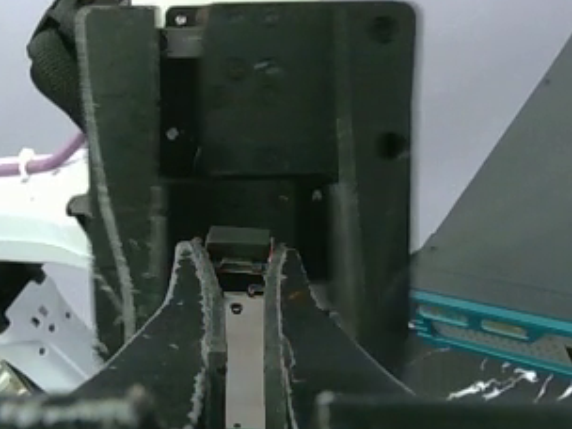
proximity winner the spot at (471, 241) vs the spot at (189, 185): spot at (189, 185)
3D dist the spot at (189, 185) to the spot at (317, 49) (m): 0.052
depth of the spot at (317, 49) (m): 0.203
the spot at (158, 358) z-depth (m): 0.089
